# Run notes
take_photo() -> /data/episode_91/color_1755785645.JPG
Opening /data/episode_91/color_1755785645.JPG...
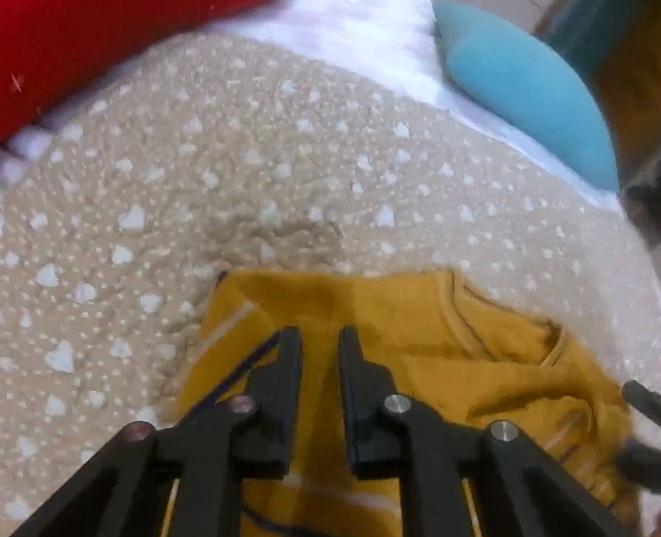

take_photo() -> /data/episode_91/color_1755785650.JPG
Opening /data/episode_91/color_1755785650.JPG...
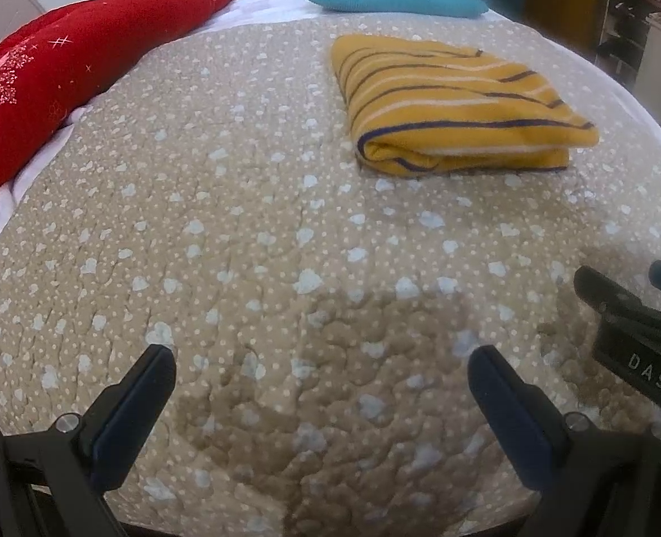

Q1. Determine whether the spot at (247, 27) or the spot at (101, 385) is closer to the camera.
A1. the spot at (101, 385)

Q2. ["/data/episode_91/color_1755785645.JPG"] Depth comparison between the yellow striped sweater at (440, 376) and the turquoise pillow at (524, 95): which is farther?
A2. the turquoise pillow

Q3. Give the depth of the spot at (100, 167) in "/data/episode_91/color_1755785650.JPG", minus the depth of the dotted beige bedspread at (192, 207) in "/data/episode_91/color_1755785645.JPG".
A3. 11.2 cm

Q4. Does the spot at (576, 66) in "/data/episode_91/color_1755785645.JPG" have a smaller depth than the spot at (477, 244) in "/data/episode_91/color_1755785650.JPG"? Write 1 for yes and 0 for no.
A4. 0

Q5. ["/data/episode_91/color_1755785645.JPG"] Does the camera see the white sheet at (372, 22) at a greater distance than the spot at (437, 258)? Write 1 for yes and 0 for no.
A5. 1

